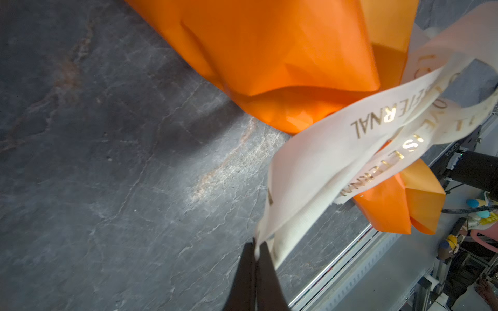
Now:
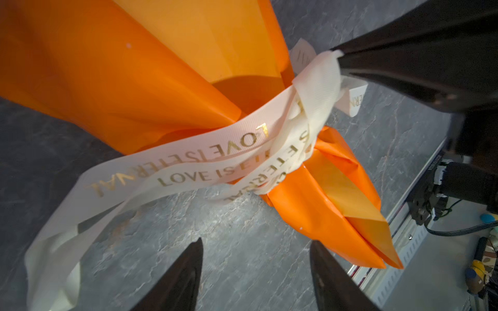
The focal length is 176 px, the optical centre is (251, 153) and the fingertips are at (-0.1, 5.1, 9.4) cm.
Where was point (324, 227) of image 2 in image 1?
[383, 196]
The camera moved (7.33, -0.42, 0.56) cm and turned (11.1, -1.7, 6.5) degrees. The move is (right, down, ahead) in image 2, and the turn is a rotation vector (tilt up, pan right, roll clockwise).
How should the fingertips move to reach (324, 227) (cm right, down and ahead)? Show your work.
Match in image 1: (383, 196)
Lens distortion: small
Corrected for the turn = (383, 196) rotated by (-11.1, 1.7, -6.5) degrees = (406, 218)
Disparity in x = 406 - 324 = 82 px
Pixels from centre = 406 - 251 = 155 px
Depth = (focal length * move right - pixels from centre * move ahead) / disparity = (176 * 7.33 - 155 * 0.56) / 82 = (1290.08 - 86.8) / 82 = 1203.28 / 82 = 14.7 cm
Right of the camera: about 6.1 cm
Down from the camera: about 5.8 cm
Offset = (right, down, depth) - fingertips = (6.1, 5.8, 14.7) - (-0.1, 5.1, 9.4) = (6.2, 0.7, 5.3) cm
Would the fingertips close on that exact spot? no
